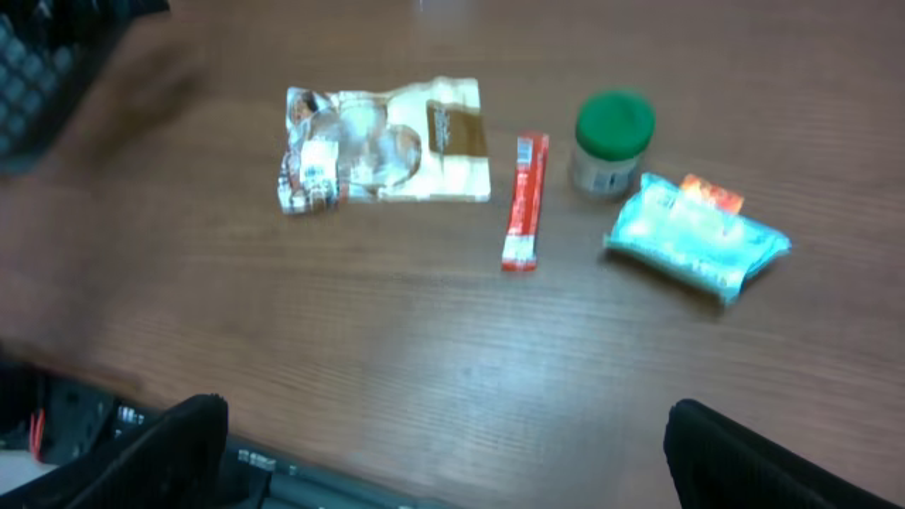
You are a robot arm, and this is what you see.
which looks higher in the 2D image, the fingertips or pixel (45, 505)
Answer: The fingertips.
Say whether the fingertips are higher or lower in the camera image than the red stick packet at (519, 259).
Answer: Lower.
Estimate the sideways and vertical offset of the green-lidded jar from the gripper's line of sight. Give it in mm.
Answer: Right by 144 millimeters; up by 12 millimeters.
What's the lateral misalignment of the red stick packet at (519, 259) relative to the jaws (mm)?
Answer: Right by 66 millimeters.
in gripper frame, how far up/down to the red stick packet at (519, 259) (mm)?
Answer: Down by 118 millimeters.
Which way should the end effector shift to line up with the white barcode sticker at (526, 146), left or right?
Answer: Right.
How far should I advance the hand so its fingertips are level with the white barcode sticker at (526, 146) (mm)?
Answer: 424 millimeters.
